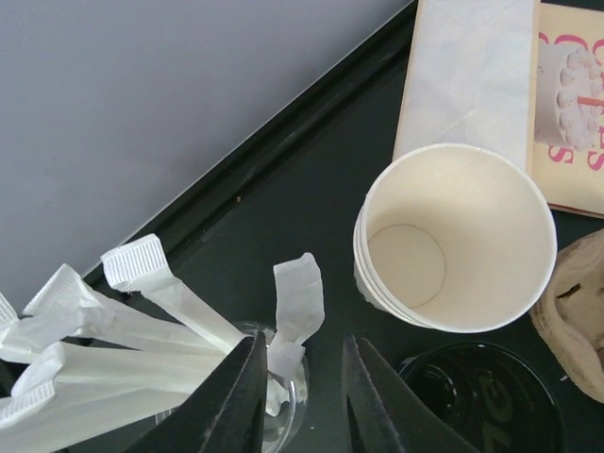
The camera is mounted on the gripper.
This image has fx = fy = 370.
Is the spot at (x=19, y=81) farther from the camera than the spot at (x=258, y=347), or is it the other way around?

the spot at (x=19, y=81)

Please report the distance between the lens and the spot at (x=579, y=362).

about 9.0 inches

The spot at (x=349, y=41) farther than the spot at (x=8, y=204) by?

about 6.0 inches

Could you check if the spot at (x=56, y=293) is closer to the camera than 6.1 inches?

yes

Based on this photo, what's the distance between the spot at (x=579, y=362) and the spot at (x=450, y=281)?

about 3.6 inches

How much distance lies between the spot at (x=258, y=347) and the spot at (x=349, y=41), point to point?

about 15.0 inches

